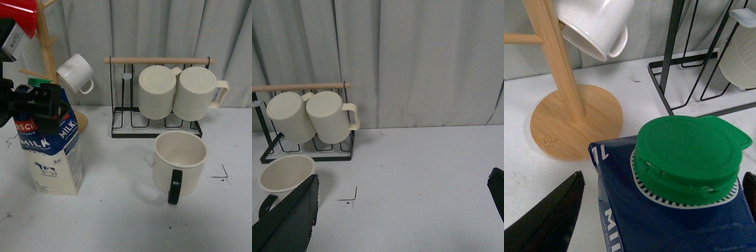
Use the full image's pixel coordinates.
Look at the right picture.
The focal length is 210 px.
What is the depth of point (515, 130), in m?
0.286
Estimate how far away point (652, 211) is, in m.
0.063
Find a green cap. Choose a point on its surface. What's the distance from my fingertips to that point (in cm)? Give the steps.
Where the fingertips would meet: pixel (658, 173), depth ≈ 10.2 cm
Green cap: pixel (690, 157), depth ≈ 6.0 cm
Ahead = object depth - fingertip depth = 6.0 - 10.2 = -4.2 cm
Right of the fingertips ≈ 0.5 cm
Down from the fingertips ≈ -1.3 cm
Straight-line distance = √(ahead² + right² + down²) = √((-4.2)² + 0.5² + (-1.3)²) = 4.4 cm
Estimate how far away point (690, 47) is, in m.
0.364
